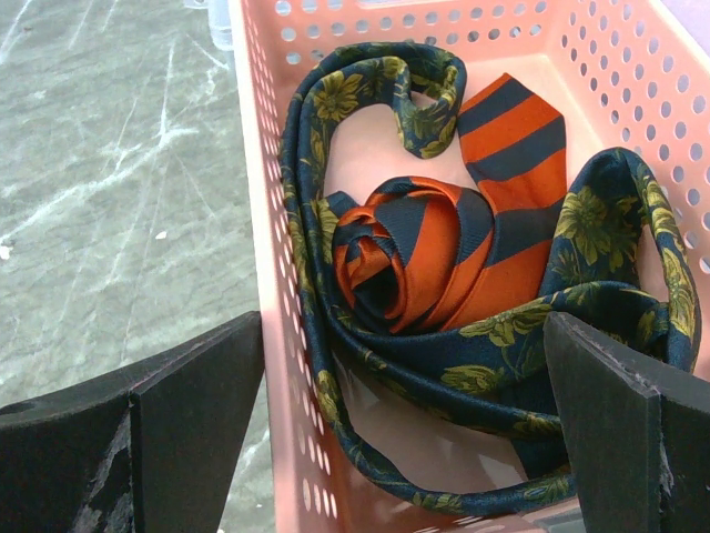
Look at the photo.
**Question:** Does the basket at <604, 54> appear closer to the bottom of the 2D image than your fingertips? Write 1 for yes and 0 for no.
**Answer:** 0

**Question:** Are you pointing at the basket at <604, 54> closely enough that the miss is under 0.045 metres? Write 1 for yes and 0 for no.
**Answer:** 0

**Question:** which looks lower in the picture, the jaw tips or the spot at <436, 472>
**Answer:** The spot at <436, 472>

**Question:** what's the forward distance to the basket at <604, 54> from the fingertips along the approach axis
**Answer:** Around 18.3 centimetres

